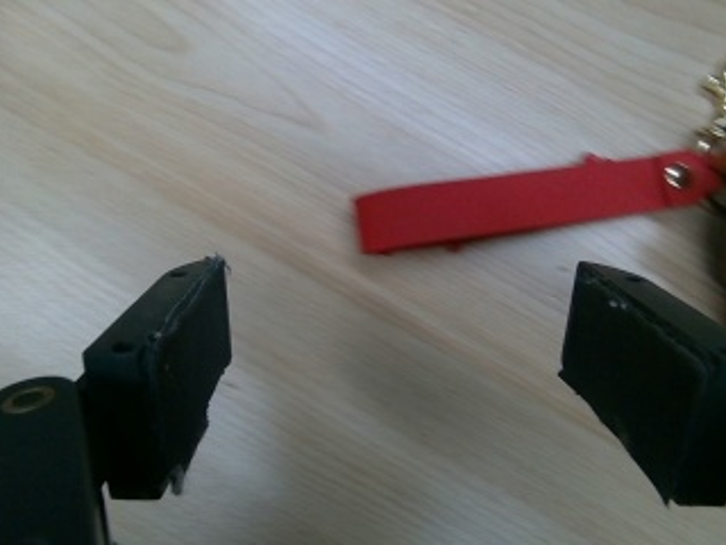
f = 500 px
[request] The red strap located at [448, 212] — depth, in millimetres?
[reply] about 137 millimetres
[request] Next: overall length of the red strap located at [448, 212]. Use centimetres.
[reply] about 10.5 centimetres
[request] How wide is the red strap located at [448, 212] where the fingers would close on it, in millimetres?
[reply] about 16 millimetres
